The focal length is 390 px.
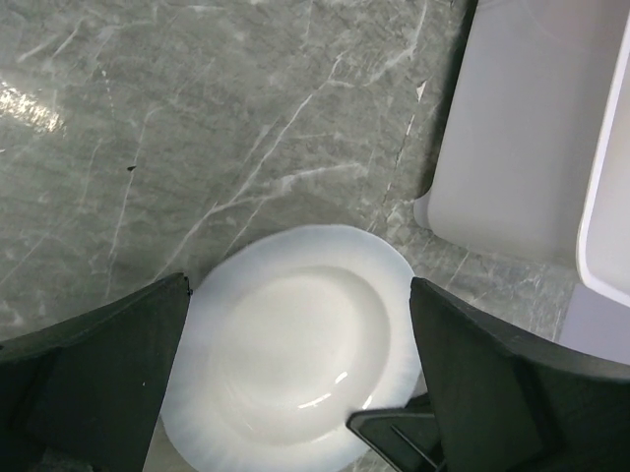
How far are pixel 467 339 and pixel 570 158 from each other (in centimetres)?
25.9

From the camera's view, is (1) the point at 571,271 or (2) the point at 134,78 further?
(1) the point at 571,271

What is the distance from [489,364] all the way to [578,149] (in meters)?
0.269

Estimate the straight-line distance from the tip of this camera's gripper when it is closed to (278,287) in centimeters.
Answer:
13.7

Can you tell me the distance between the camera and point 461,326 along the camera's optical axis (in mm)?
97

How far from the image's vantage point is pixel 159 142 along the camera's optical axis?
0.246m

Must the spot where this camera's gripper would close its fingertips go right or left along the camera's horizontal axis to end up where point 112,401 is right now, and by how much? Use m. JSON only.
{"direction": "left", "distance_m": 0.044}

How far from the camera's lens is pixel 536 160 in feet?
1.003

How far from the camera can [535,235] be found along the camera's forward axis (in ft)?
0.968

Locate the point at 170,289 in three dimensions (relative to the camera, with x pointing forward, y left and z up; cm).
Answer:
(13.0, 4.8, -1.7)

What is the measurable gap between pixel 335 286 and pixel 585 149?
0.207m

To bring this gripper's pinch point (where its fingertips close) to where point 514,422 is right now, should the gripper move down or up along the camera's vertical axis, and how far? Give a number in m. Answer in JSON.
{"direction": "down", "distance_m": 0.017}

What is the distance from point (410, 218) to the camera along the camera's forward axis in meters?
0.412

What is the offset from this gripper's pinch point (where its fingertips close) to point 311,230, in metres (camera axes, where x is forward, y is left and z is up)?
(0.111, -0.005, 0.023)

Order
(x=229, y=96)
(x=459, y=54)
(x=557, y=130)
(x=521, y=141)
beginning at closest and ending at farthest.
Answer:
(x=229, y=96)
(x=557, y=130)
(x=521, y=141)
(x=459, y=54)

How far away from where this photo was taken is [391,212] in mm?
390

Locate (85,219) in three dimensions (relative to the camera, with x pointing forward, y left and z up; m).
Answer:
(0.226, 0.135, 0.011)

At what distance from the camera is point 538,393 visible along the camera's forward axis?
6.3cm

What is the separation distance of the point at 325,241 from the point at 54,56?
0.189m

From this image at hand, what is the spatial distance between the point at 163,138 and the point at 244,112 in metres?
0.062

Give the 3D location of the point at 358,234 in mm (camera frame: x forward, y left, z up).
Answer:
(278, -32, 3)

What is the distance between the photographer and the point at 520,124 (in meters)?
0.326

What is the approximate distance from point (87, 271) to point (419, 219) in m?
0.310

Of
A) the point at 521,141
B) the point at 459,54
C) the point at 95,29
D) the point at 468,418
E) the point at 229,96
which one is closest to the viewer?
the point at 468,418

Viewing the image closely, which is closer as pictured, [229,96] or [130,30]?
[130,30]

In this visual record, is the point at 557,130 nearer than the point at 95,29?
No

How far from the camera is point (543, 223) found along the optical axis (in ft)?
0.952
